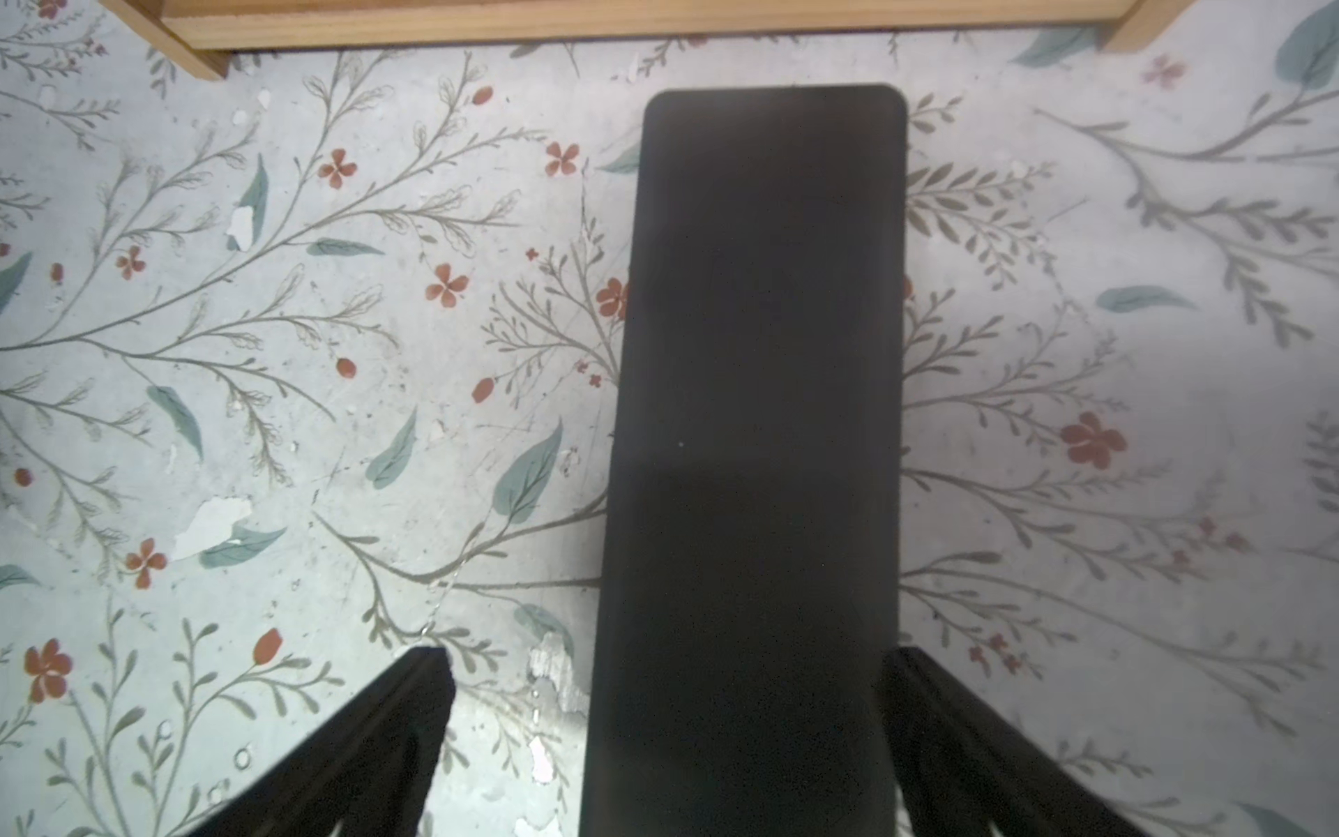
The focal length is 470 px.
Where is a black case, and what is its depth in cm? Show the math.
Position in the image: (746, 635)
Edges: (612, 459), (898, 464)
Size in pixels = sqrt((898 - 612)^2 + (464 - 459)^2) = 286 px
True size ≈ 7.6 cm
Depth = focal length * true size / size in pixels = 470 * 7.6 / 286 = 12.5 cm
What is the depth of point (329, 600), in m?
0.149
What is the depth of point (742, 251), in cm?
13.0
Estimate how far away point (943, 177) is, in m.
0.141
